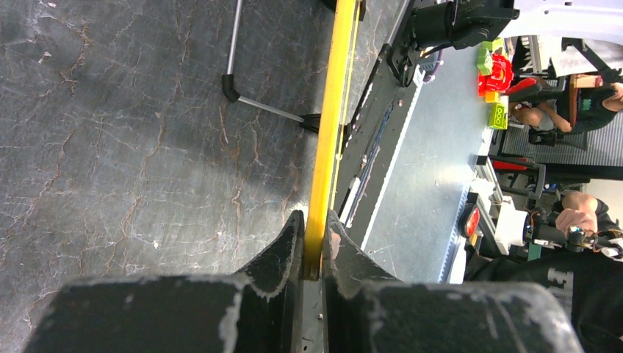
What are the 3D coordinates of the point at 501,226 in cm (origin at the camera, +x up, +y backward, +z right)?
(-15.5, -100.9, 59.2)

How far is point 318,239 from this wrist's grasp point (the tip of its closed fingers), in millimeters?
41

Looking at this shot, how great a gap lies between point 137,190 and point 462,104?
2.344ft

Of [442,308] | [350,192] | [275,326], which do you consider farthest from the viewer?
[350,192]

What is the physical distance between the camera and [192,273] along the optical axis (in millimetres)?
286

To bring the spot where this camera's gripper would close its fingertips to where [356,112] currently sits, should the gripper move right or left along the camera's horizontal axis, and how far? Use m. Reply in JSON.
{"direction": "right", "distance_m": 0.059}

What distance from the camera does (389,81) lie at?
498mm

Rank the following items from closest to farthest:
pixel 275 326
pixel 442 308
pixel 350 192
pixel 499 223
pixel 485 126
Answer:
pixel 442 308
pixel 275 326
pixel 350 192
pixel 485 126
pixel 499 223

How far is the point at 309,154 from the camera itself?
1.264 ft

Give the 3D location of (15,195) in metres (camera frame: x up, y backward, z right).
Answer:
(-0.011, -0.196, -0.188)

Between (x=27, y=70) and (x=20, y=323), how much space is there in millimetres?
160

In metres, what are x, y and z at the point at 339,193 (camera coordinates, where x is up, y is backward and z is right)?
(-0.022, -0.435, 0.032)

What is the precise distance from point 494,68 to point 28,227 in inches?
38.16

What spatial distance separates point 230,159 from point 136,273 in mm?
124

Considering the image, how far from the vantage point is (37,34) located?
197mm

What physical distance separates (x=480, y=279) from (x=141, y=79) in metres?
1.000

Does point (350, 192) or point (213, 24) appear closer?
point (213, 24)

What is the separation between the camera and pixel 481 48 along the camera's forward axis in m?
0.800

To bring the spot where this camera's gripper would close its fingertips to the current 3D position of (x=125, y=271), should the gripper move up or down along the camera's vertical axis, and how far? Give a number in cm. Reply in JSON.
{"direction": "down", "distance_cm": 5.4}

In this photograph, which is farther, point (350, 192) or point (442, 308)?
point (350, 192)

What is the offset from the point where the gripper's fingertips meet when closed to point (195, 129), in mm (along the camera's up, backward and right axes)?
(61, -128, -104)

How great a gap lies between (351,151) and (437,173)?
12.03 inches

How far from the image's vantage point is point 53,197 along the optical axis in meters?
0.210

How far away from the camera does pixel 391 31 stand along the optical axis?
492 mm

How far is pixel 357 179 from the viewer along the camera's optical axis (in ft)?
1.504

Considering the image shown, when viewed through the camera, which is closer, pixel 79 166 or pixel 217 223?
pixel 79 166

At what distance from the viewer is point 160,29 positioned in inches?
9.80
